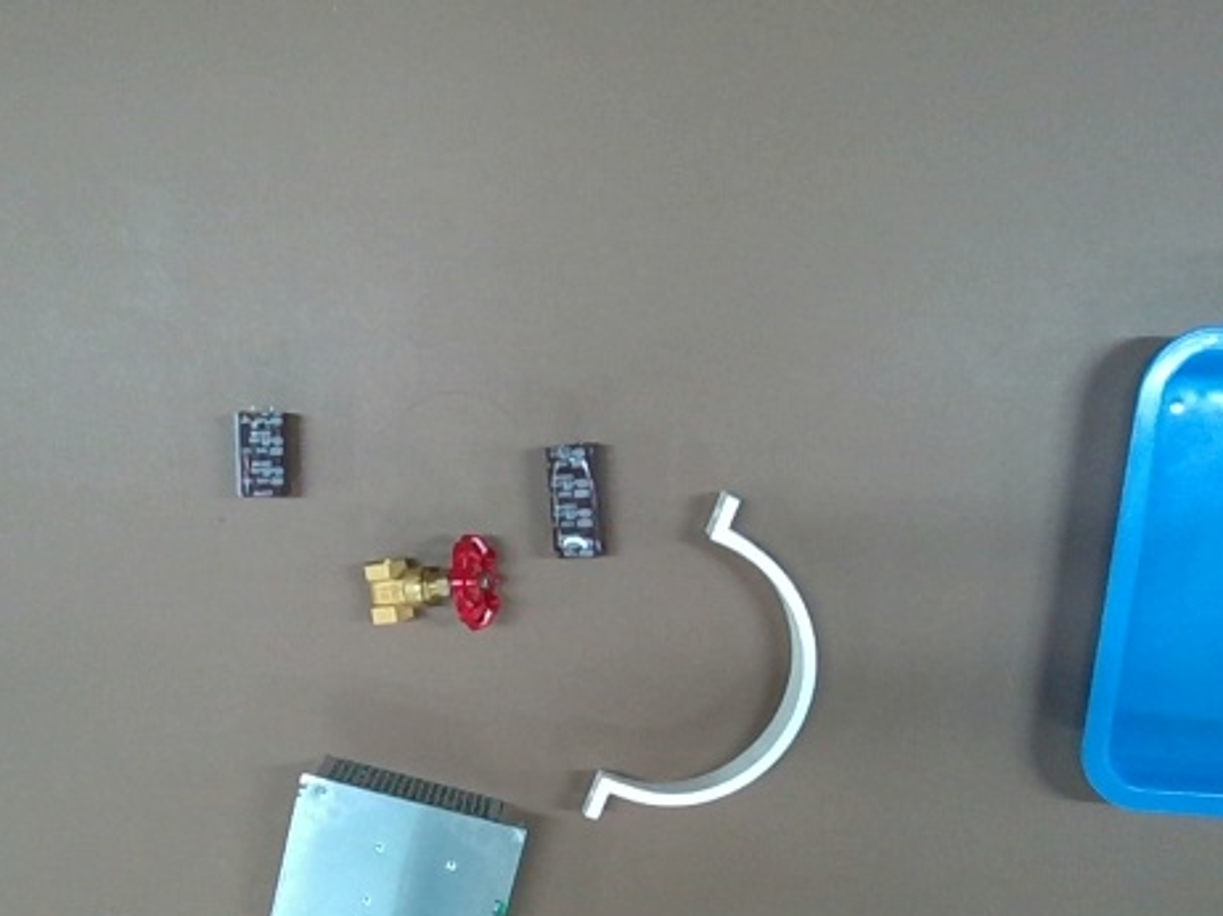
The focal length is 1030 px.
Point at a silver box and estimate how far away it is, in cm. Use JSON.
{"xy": [401, 861], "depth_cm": 57.6}
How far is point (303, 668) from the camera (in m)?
0.596
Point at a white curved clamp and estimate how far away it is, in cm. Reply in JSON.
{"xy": [758, 755], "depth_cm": 57.5}
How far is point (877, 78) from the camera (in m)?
0.537
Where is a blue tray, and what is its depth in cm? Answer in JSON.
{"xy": [1219, 676], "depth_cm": 58.1}
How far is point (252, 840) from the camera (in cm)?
61.3
